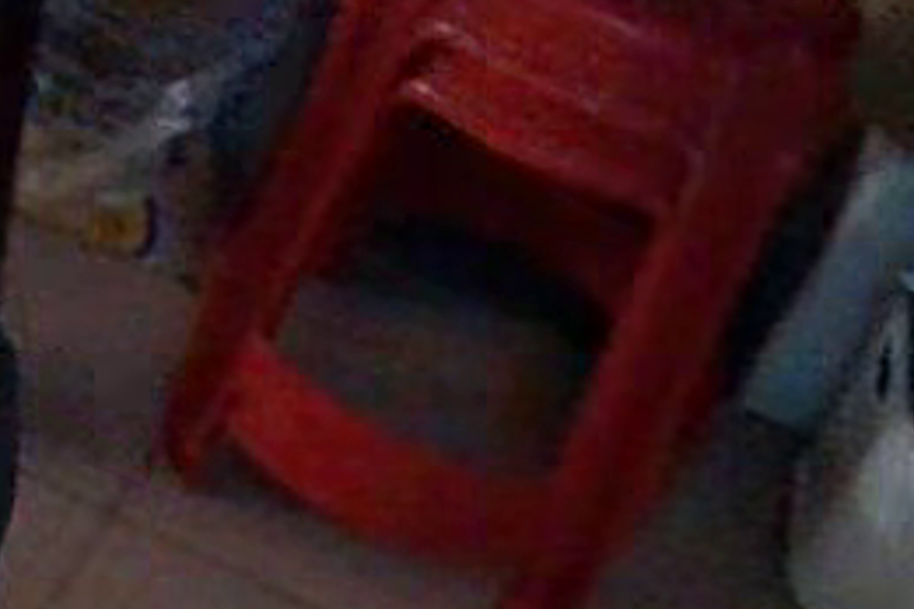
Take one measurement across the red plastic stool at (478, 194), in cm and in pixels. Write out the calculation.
Physical span ≈ 27.8 cm
Edges: (305, 108), (725, 317)
Span in the image = √((725 − 305)² + (317 − 108)²) = 469 px
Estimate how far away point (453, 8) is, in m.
0.78
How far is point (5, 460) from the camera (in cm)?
9.8
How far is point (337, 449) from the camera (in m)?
0.90
